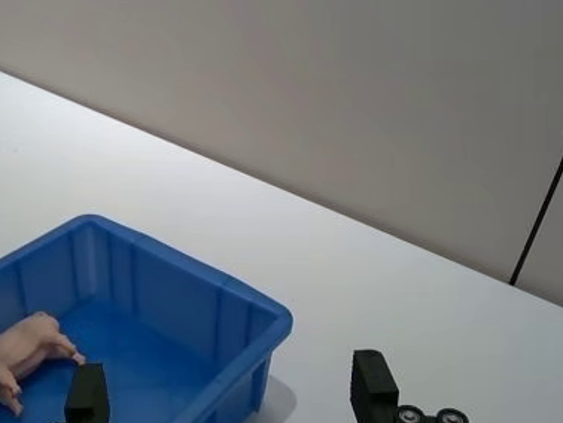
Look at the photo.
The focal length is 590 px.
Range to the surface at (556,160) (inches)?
18.7 in

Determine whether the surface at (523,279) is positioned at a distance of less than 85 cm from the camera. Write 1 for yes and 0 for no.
1

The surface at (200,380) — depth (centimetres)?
38.6 cm

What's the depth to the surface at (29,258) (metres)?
0.371 m

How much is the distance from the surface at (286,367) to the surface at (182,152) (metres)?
0.334 m

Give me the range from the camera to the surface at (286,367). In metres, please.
0.410 m

